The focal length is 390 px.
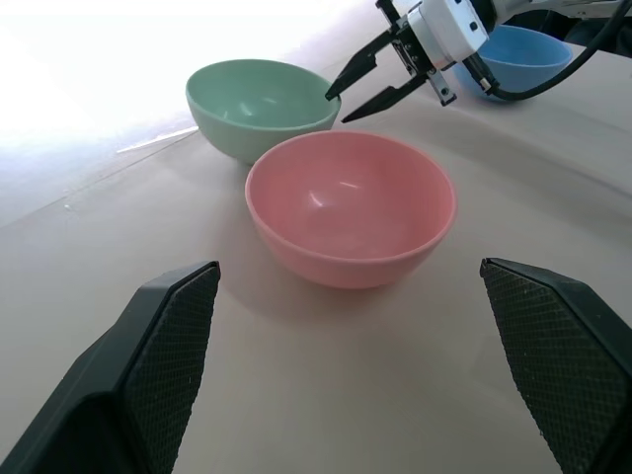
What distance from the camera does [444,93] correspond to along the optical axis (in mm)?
337

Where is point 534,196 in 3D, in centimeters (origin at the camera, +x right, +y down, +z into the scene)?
(19.3, -3.8, 34.1)

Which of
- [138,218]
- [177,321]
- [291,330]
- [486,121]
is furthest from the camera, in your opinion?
[486,121]

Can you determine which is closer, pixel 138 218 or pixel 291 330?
pixel 291 330

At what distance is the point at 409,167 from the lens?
0.286 m

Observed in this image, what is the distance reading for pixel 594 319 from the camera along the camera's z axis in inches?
2.58

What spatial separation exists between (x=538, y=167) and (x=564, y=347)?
14.15 inches

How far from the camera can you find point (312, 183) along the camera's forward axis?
12.17 inches

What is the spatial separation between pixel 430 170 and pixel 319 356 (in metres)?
0.147

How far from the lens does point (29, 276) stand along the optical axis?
26.6cm

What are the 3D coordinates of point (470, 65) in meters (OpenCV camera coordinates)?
(0.120, -0.136, 0.301)

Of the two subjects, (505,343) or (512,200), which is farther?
(512,200)

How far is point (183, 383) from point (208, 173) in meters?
0.299

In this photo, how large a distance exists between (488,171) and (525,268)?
30.7 centimetres

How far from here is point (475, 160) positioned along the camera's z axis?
37.8cm

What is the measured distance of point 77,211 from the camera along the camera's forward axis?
31.3 cm

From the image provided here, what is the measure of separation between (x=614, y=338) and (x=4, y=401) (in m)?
0.267

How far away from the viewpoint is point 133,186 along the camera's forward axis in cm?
33.7

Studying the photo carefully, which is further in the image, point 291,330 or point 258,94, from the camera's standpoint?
point 258,94

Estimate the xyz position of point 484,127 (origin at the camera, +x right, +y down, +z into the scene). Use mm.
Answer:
(184, -122, 424)

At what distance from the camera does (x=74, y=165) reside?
14.05 inches

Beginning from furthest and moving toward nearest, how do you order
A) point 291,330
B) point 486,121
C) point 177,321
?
point 486,121
point 291,330
point 177,321

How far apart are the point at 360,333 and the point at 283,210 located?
0.107m
